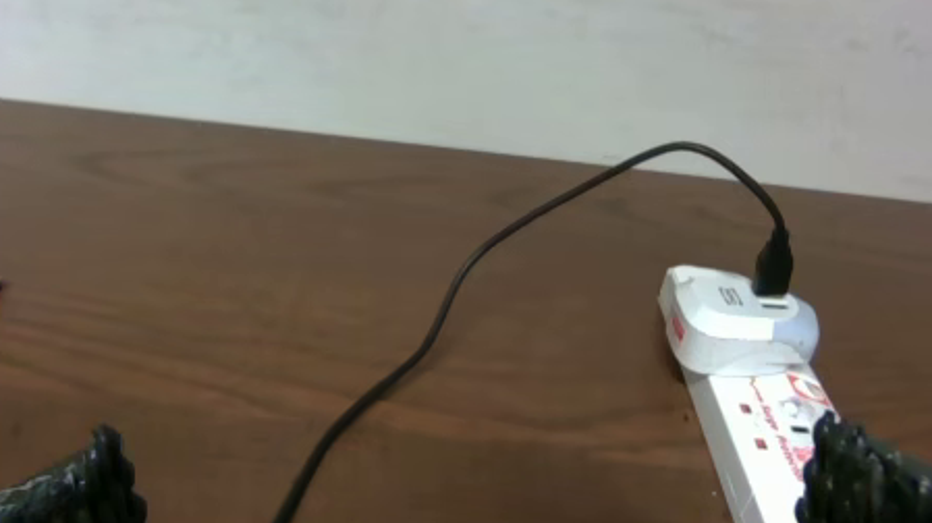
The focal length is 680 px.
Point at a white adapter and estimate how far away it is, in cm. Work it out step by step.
Position in the image: (742, 335)
Edges: (709, 447), (828, 404)
Size in the image = √((828 − 709)² + (447 − 404)²) = 127 px
Real size ≈ 6.4 cm
Distance from the camera = focal length × real size ÷ size in the image = 680 × 6.4 ÷ 127 = 34.3 cm
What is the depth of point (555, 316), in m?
0.41
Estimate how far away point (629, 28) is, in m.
0.56
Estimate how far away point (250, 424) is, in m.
0.32
